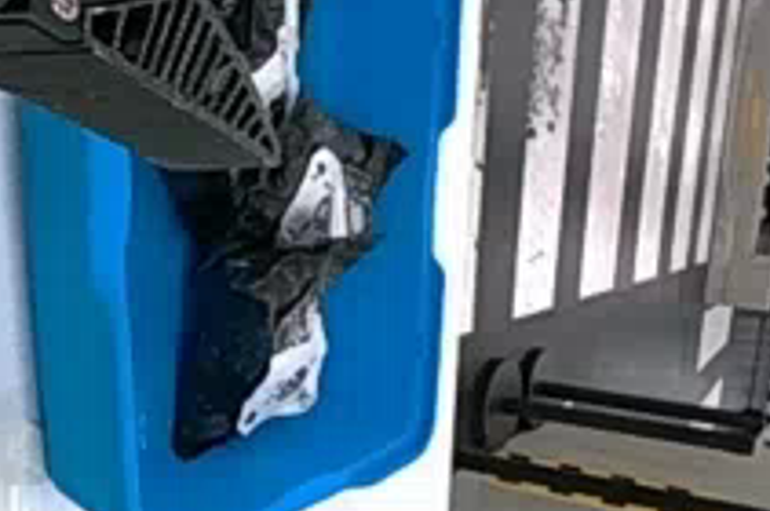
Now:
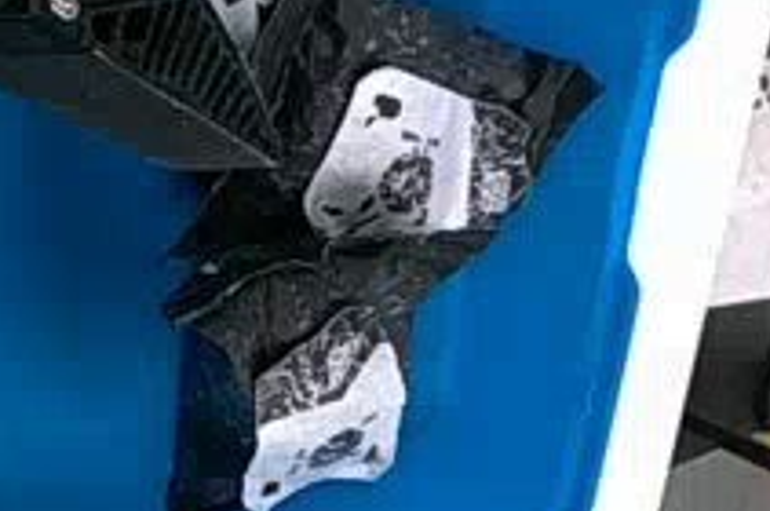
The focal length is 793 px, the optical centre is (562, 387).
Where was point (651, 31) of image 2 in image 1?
[432, 116]
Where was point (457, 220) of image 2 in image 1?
[342, 234]
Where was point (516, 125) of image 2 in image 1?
[363, 177]
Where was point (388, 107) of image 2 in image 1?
[321, 168]
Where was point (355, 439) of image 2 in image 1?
[303, 377]
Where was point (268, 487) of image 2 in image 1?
[250, 416]
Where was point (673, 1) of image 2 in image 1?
[443, 96]
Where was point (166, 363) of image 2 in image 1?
[167, 345]
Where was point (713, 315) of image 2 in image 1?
hidden
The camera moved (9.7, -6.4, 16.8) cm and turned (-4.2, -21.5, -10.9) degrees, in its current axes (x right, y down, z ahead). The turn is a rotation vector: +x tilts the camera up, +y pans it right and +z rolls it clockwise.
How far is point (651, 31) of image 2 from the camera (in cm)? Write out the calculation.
In image 1: (432, 116)
Lens distortion: small
Corrected for the turn = (432, 116) rotated by (4.2, 21.5, 10.9) degrees = (795, 51)
Disparity in x = 795 - 651 = 144 px
Pixels from centre = 795 - 562 = 233 px
Depth = (focal length · move right - pixels from centre · move ahead) / disparity = (793 · 9.7 - 233 · 16.8) / 144 = (7692.1 - 3914.4) / 144 = 3777.7 / 144 = 26.2 cm
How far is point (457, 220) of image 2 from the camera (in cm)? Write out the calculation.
In image 1: (342, 234)
Lens distortion: small
Corrected for the turn = (342, 234) rotated by (4.2, 21.5, 10.9) degrees = (681, 167)
Disparity in x = 681 - 457 = 224 px
Pixels from centre = 681 - 562 = 119 px
Depth = (focal length · move right - pixels from centre · move ahead) / disparity = (793 · 9.7 - 119 · 16.8) / 224 = (7692.1 - 1999.2) / 224 = 5692.9 / 224 = 25.4 cm
